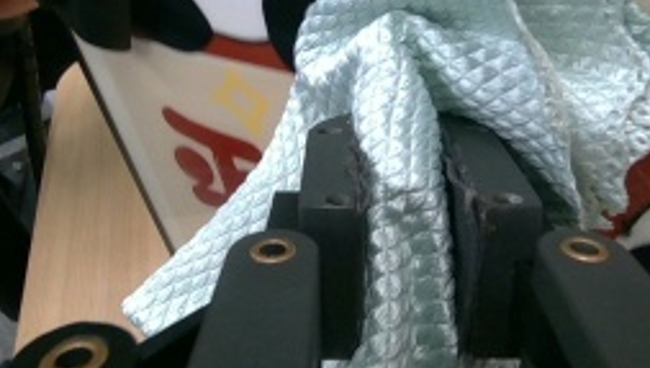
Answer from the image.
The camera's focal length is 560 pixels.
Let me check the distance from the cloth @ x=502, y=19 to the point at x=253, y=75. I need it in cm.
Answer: 7.3 centimetres
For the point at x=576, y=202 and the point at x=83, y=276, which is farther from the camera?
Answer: the point at x=83, y=276
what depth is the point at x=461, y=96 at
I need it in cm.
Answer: 8.7 centimetres
